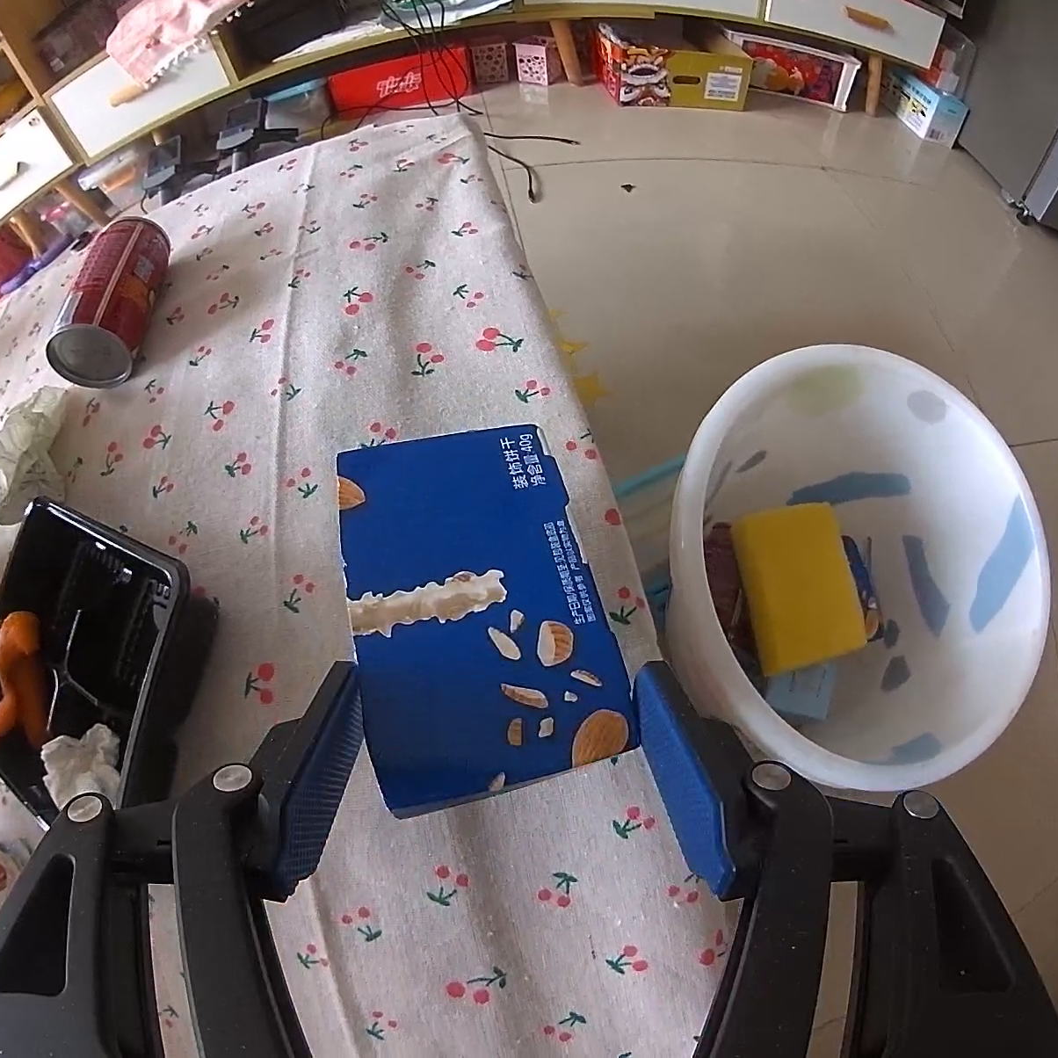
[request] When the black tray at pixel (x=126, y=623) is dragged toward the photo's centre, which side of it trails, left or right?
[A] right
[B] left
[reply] [B] left
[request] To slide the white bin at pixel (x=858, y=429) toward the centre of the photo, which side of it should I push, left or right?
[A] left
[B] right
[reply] [B] right
